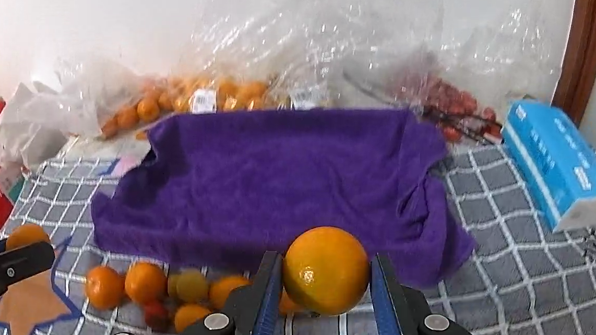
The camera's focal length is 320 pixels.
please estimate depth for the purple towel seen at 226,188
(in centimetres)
34.6
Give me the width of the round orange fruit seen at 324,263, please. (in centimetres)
3.1
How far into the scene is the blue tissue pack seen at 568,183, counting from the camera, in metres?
0.246
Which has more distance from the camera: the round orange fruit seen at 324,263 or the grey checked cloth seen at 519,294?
grey checked cloth
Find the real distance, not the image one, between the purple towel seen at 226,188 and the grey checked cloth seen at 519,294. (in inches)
12.3
